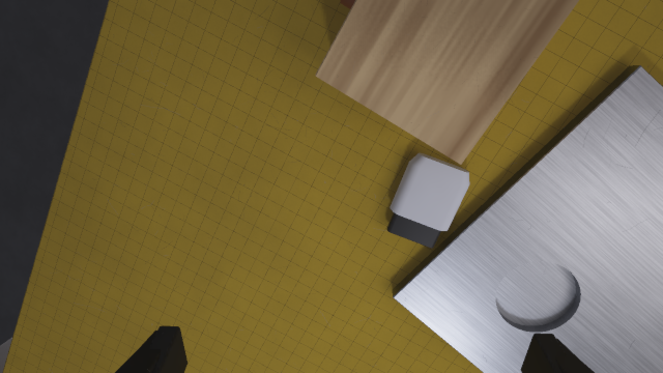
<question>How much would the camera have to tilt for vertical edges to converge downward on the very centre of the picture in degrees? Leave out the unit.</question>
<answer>17</answer>
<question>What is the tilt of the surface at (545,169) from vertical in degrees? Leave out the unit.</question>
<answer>90</answer>
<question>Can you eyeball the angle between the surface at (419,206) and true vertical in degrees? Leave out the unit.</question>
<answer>90</answer>
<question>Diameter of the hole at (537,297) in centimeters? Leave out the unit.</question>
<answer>4.4</answer>
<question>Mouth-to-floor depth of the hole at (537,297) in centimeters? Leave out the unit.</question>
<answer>0.6</answer>
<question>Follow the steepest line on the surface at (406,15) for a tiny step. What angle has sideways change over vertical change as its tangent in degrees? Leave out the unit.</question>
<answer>90</answer>
